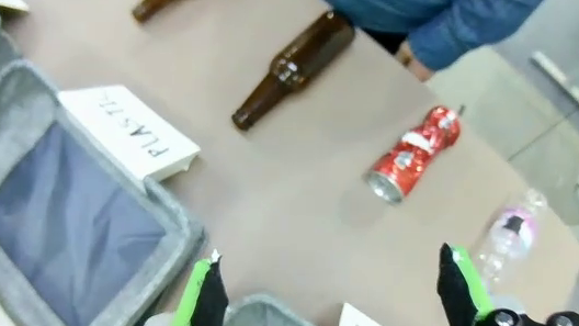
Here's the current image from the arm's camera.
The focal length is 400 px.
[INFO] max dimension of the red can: 5.5 in
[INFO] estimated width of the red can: 1.8 in
